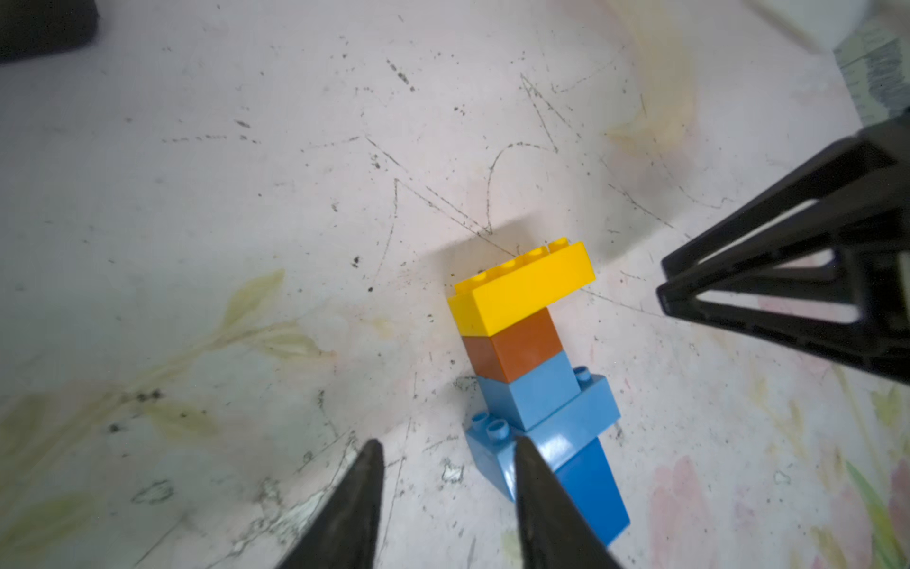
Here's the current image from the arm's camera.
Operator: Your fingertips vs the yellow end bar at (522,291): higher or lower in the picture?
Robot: Lower.
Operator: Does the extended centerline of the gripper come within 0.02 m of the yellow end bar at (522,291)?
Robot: No.
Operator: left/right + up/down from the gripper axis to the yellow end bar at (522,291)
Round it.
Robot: Right 3 cm and up 2 cm.
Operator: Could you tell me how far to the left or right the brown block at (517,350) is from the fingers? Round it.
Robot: Right 3 cm.
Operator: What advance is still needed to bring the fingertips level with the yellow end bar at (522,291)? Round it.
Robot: 6 cm.
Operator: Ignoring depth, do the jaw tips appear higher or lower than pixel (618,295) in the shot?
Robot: Lower.
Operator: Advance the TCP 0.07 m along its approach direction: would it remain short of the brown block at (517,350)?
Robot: No.
